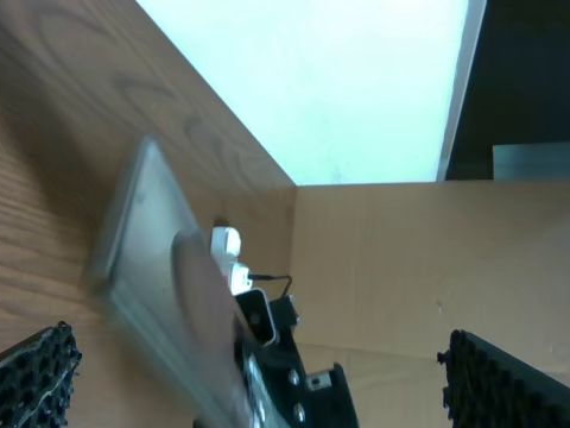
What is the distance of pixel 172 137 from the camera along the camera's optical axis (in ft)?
1.690

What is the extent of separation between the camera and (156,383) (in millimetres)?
480

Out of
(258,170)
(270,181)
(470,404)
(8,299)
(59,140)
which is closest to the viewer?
(470,404)

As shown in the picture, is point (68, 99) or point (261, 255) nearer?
point (68, 99)

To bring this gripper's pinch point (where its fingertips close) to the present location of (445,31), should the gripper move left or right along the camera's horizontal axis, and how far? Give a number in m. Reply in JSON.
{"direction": "right", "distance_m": 0.201}

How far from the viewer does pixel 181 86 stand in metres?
0.534

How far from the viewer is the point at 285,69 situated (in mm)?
563

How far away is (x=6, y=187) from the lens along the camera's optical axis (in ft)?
0.962

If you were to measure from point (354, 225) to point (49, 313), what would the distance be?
0.796 metres

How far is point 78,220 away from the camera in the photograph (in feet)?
1.190

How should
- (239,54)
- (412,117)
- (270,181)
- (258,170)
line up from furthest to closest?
1. (270,181)
2. (258,170)
3. (412,117)
4. (239,54)

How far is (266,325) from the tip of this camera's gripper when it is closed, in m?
0.181

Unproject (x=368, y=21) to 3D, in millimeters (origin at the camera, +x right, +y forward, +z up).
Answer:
(99, 463, 229)

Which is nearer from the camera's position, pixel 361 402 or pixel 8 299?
pixel 8 299

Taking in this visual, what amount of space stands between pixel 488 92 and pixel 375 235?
44.1 cm

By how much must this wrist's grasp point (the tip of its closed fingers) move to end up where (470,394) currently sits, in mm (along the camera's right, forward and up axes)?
(46, -9, -6)

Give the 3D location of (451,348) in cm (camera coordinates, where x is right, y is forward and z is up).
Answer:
(4.1, 9.6, -3.3)

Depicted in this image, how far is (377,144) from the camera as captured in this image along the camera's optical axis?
805mm

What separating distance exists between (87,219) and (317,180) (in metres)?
0.740

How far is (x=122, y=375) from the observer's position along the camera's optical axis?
1.387 feet

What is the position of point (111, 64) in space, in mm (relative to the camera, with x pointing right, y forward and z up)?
(-185, 402, 159)

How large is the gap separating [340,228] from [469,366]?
95.1 cm

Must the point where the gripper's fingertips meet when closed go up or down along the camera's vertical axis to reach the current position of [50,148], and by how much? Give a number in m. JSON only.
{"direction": "up", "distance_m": 0.092}

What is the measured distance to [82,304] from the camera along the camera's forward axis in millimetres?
367

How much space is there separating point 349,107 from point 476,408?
0.625m

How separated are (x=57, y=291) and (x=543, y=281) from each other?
92.4 centimetres
